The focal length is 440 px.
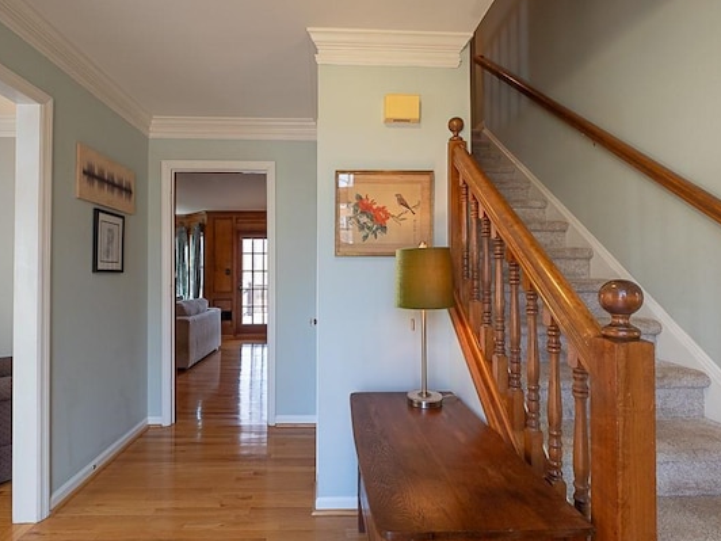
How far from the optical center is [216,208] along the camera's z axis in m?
8.46

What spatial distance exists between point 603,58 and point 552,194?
0.83m

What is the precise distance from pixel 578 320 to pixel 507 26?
141 inches

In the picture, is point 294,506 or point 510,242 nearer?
point 510,242

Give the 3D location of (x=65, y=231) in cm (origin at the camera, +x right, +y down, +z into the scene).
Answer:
(-164, -22, 235)

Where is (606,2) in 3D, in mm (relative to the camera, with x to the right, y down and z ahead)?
(1384, -1518, 2547)

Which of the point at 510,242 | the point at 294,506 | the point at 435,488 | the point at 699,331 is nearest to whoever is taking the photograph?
the point at 435,488

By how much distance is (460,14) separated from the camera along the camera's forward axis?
6.87 feet

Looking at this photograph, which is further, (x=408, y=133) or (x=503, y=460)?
(x=408, y=133)

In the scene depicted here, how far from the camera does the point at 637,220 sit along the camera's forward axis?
2.29m

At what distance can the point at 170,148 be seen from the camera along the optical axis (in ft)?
11.5

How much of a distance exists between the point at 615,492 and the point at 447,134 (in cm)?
178

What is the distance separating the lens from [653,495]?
3.24ft

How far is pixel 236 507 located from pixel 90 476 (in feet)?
3.30

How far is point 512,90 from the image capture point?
11.9 ft

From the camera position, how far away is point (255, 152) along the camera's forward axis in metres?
3.54

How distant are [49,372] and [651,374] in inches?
101

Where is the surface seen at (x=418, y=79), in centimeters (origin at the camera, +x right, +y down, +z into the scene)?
(30, -100, 230)

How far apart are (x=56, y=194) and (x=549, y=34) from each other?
332 cm

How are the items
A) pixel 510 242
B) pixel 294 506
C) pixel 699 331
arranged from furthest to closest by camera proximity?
pixel 294 506
pixel 699 331
pixel 510 242

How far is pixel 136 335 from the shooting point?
324 cm

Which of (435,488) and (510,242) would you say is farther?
(510,242)

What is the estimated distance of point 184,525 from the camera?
6.94ft
